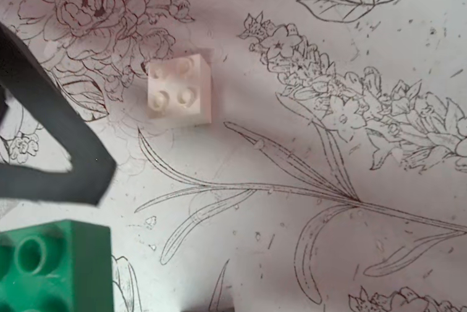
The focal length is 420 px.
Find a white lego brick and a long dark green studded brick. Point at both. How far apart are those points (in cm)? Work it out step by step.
White lego brick: pixel (179, 77), depth ≈ 23.1 cm
Long dark green studded brick: pixel (39, 271), depth ≈ 8.5 cm
Difference in the image plane ≈ 7.4 cm
Depth difference = 23.1 - 8.5 = 14.6 cm
Total distance = sqrt(difference in the image plane^2 + depth difference^2) = sqrt(7.4^2 + 14.6^2) = 16.4 cm
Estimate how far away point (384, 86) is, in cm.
21.2
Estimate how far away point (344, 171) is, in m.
0.212
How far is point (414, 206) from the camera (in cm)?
19.9
